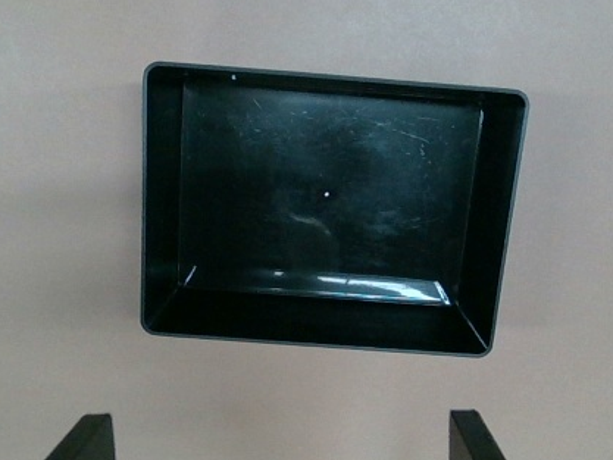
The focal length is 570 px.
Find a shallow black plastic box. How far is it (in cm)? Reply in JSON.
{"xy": [324, 210], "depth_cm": 59.1}
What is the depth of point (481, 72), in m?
0.561
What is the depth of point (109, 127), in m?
0.573
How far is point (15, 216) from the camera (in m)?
0.592
